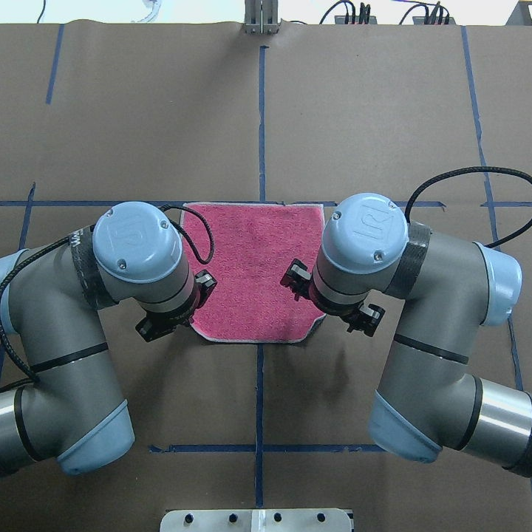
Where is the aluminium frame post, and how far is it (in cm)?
(261, 16), 99.1 cm
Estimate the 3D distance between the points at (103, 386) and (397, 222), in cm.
32.0
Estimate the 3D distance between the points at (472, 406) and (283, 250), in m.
0.44
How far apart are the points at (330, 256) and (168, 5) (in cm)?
95.5
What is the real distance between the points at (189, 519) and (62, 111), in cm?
73.6
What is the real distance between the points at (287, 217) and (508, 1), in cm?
80.9
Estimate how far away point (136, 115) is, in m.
0.96
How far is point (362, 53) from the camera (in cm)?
101.9
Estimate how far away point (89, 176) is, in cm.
91.2
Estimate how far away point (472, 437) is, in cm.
48.4
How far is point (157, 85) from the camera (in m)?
0.98
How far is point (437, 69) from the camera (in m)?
1.00
